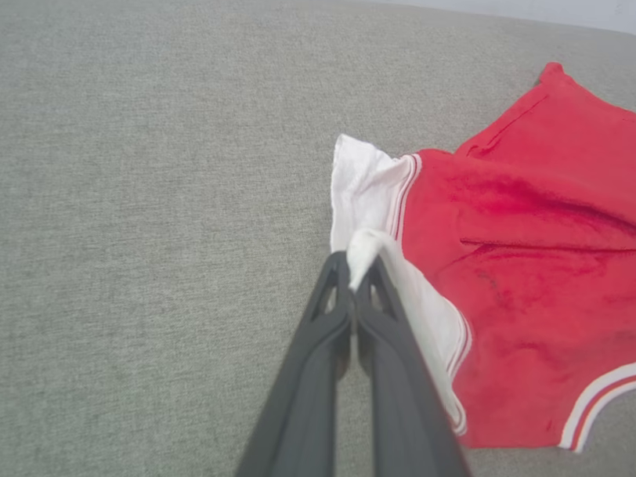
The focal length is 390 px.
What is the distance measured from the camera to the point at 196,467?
0.567ft

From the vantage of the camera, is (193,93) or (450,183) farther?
(193,93)

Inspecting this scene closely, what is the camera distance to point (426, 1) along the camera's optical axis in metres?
0.59

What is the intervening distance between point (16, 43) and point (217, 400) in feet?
1.01

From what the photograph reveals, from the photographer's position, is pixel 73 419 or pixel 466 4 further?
pixel 466 4

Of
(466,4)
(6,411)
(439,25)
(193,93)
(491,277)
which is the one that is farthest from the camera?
(466,4)

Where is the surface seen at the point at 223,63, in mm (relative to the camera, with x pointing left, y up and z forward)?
(73, 137, 307)

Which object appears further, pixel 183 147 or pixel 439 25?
pixel 439 25

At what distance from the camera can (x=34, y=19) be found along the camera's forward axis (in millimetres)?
324

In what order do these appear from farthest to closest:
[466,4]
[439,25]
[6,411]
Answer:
[466,4] > [439,25] > [6,411]

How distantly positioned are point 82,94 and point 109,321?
0.549ft

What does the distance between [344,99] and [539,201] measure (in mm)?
164

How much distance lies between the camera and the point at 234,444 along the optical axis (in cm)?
17.8

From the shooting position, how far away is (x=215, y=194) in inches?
9.29

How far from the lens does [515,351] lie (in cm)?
20.2

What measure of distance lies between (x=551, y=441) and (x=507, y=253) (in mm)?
108

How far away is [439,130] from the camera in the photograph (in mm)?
291

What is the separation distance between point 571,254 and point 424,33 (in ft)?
0.91

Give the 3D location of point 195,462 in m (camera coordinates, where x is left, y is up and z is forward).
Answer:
(0.054, -0.099, 0.174)

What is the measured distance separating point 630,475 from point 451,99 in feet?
0.95

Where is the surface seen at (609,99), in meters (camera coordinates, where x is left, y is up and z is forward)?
(-0.307, 0.148, 0.359)

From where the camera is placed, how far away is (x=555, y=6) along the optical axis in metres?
0.62

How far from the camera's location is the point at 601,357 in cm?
20.9
